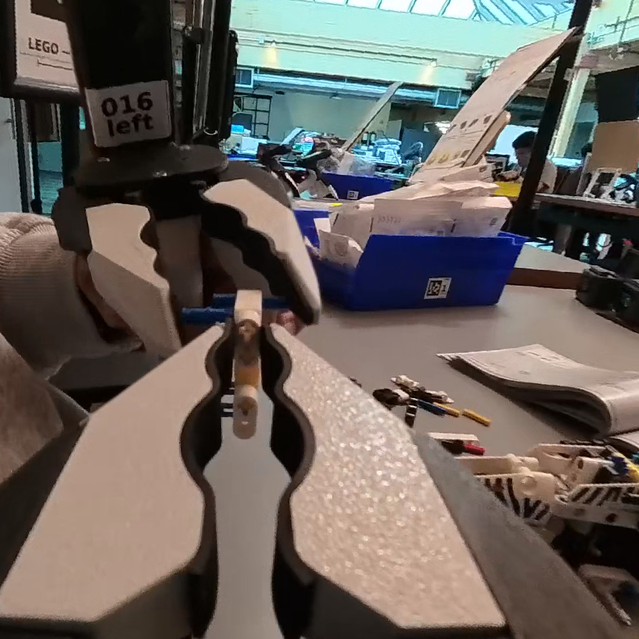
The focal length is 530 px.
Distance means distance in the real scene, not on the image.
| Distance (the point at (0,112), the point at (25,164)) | 183.5 centimetres |
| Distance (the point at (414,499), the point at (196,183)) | 19.1 centimetres |
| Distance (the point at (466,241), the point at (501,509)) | 71.5 centimetres |
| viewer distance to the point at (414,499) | 8.0 centimetres |
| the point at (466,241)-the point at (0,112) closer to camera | The point at (466,241) |
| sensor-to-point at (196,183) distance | 23.7 centimetres |
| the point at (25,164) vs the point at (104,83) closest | The point at (104,83) |
